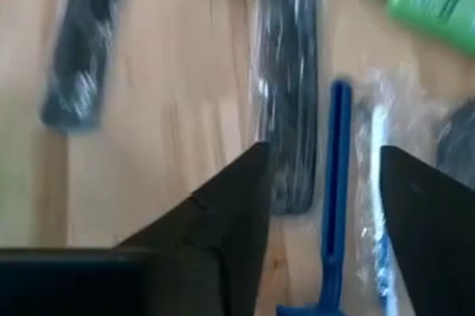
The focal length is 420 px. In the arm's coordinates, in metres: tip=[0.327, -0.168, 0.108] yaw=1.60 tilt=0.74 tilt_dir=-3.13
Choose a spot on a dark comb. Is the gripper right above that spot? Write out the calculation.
Dark comb: pixel (290, 107)
Spot straight below the gripper: (308, 214)
Offset right in the picture: about -0.008 m
Offset up in the picture: about 0.050 m
Picture right, in the arm's axes = (cos(yaw), sin(yaw)) = (cos(1.60), sin(1.60)) = (-0.029, 1.000)
Picture up, in the arm's axes = (-sin(yaw), cos(yaw)) = (-1.000, -0.029)
Move = offset right * picture right + offset up * picture up = -0.008 * (-0.029, 1.000) + 0.050 * (-1.000, -0.029) = (-0.050, -0.009) m
New position = tip + move = (0.327, -0.168) + (-0.050, -0.009) = (0.277, -0.177) m
Length of the move = sqrt((-0.050)^2 + (-0.009)^2) = 0.051 m
Lined up (within 0.02 m)? 0.051 >= 0.02, so no
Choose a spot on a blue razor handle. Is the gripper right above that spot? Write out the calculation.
Blue razor handle: pixel (335, 172)
Spot straight below the gripper: (308, 214)
Offset right in the picture: about 0.013 m
Offset up in the picture: about 0.019 m
Picture right, in the arm's axes = (cos(yaw), sin(yaw)) = (cos(1.60), sin(1.60)) = (-0.029, 1.000)
Picture up, in the arm's axes = (-sin(yaw), cos(yaw)) = (-1.000, -0.029)
Move = offset right * picture right + offset up * picture up = 0.013 * (-0.029, 1.000) + 0.019 * (-1.000, -0.029) = (-0.019, 0.012) m
New position = tip + move = (0.327, -0.168) + (-0.019, 0.012) = (0.308, -0.156) m
Length of the move = sqrt((-0.019)^2 + 0.012^2) = 0.022 m
Lined up (within 0.02 m)? 0.022 >= 0.02, so no
